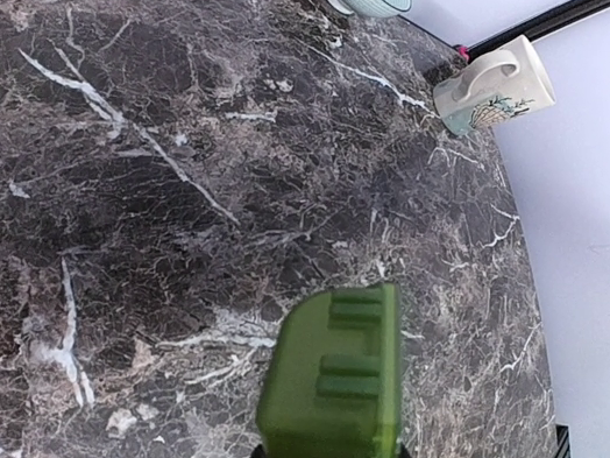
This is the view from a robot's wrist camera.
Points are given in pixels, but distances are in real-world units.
**Question:** Distance from the spot at <155, 140> to the spot at <168, 420>? A rough figure will do.
**Answer:** 15 centimetres

**Question:** how far away is the spot at <438, 284> from the spot at <33, 390>
A rough figure will do.
**Answer:** 34 centimetres

**Question:** depth of the spot at <328, 6>
A rough figure will do.
**Answer:** 38 centimetres

**Question:** Give me the range from the camera to the spot at <438, 284>. A rough figure will do.
**Answer:** 37 centimetres

**Question:** Distance from the spot at <417, 385> to the spot at <21, 436>? A rough figure will do.
**Answer:** 29 centimetres

**Question:** Which has the lower depth value, the spot at <417, 385> or the spot at <155, 140>?
**Answer:** The spot at <155, 140>

